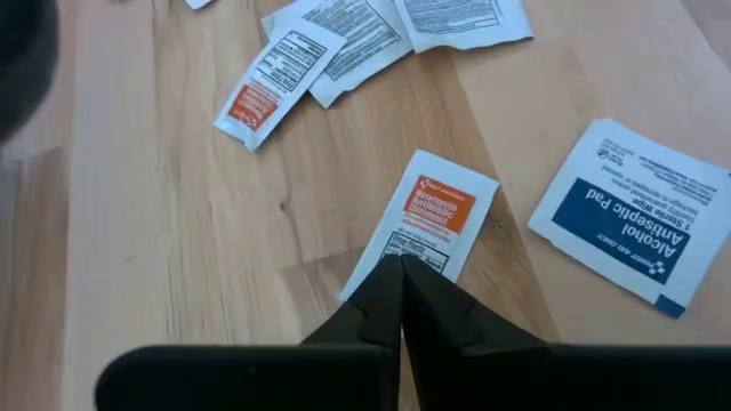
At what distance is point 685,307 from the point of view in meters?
0.106

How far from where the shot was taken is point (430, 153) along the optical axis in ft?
0.441

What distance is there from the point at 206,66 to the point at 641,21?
0.576 feet

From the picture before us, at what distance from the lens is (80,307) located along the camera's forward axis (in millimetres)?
142

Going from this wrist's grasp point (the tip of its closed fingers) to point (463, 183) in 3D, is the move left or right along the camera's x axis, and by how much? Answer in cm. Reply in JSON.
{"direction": "right", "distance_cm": 2.3}

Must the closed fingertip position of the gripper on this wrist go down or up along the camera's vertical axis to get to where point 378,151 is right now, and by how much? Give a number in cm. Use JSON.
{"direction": "up", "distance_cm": 4.1}

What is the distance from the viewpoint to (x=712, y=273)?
0.107 meters

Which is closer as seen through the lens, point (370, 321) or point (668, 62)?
point (370, 321)

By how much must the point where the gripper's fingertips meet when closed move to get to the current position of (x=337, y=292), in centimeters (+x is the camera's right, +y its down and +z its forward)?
(-2.0, 1.0, 1.7)

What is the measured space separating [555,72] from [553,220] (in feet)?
0.185

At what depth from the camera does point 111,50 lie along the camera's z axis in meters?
0.179

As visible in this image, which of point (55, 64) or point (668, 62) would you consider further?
point (55, 64)

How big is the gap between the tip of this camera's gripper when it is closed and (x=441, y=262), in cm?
1.9

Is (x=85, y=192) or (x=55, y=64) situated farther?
(x=55, y=64)

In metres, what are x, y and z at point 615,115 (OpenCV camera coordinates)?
(0.085, -0.032, 0.126)

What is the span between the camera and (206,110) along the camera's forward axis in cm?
15.8

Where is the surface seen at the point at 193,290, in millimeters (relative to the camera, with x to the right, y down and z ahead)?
(-64, 30, 136)

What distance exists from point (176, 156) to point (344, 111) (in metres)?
0.073

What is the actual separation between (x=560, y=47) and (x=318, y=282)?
0.407 ft

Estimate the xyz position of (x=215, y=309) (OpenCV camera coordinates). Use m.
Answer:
(-0.055, 0.036, 0.132)

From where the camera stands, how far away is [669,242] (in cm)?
11.2

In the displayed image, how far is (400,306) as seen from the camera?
74 millimetres

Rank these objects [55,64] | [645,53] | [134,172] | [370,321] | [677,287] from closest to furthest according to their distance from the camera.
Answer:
[370,321]
[677,287]
[645,53]
[134,172]
[55,64]

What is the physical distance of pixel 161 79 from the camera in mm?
168

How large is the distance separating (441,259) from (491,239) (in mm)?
18

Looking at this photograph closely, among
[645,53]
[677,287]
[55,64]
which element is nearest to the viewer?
[677,287]

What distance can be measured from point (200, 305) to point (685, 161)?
6.74 inches
